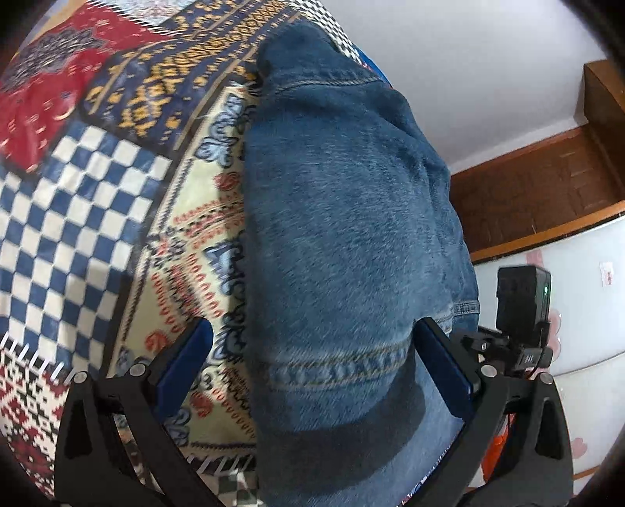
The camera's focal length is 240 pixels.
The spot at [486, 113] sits 1246 millimeters from the camera.
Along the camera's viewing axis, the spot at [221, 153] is 119 millimeters out.
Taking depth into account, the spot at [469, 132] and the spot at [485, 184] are 457 millimeters apart.
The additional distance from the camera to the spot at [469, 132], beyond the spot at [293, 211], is 1406 millimeters.
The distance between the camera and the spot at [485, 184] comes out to 1600 millimeters.
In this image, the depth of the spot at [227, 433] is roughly 87 millimeters.
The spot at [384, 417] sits 82 millimeters from the camera.
